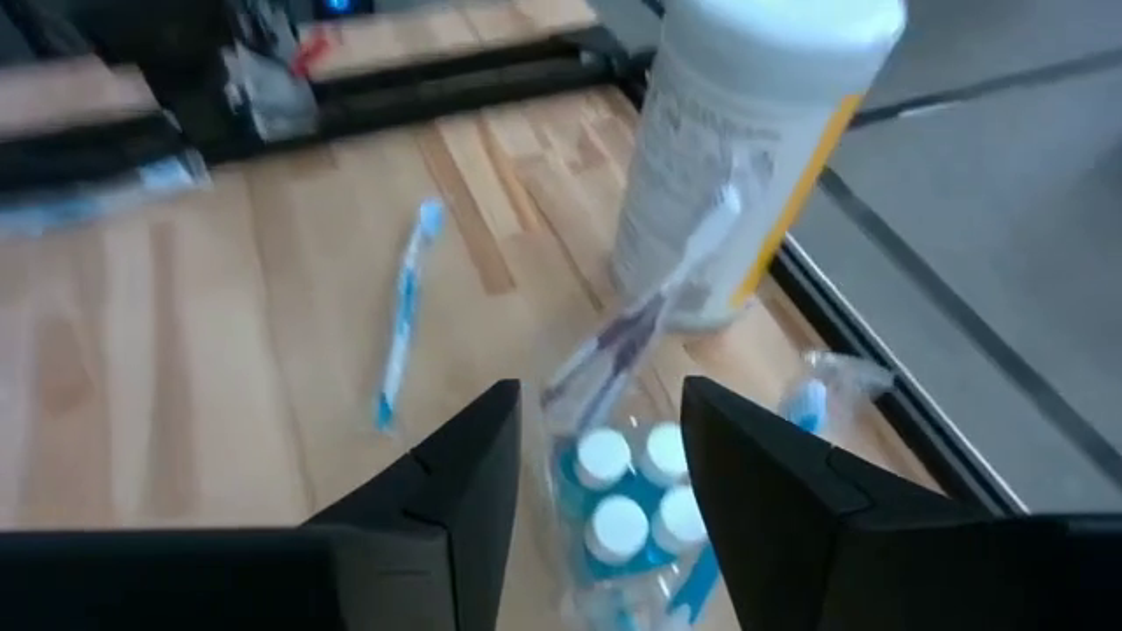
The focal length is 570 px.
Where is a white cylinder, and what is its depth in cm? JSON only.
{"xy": [765, 69], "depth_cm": 24.1}
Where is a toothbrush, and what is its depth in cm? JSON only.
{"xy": [430, 212], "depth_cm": 44.1}
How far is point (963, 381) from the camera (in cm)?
140.3
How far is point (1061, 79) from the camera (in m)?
2.228
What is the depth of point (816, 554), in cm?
6.7
